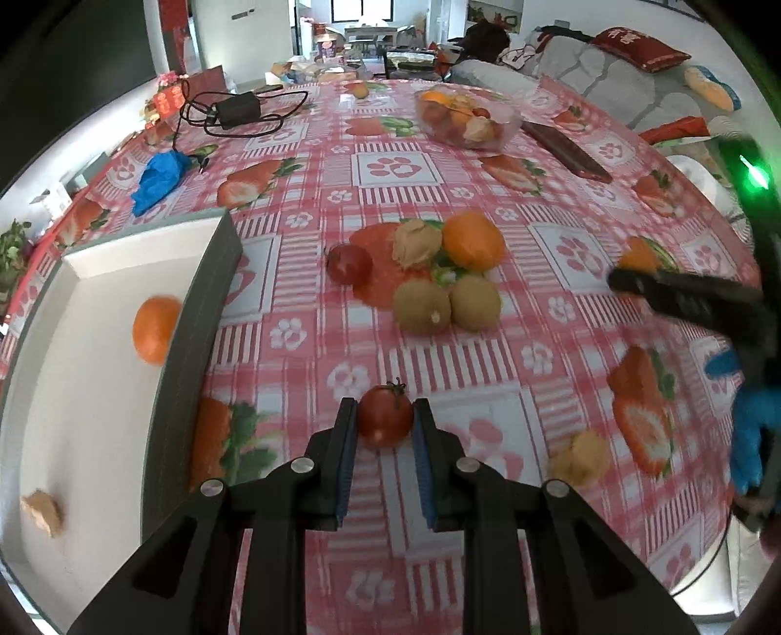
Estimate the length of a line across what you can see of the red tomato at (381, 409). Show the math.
Real span ≈ 2.4 cm
Opposite edges: (374, 386), (394, 445)
Apparent span = √((394 - 374)² + (445 - 386)²) = 62 px
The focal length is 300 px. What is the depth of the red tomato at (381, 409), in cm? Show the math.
Depth = focal length × real span / apparent span = 300 × 2.4 / 62 = 11.6 cm
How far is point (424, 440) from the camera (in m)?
0.091
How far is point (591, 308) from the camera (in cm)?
16.0
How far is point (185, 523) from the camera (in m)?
0.049
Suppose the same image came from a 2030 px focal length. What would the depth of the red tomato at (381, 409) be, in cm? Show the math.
Depth = focal length × real span / apparent span = 2030 × 2.4 / 62 = 78.6 cm
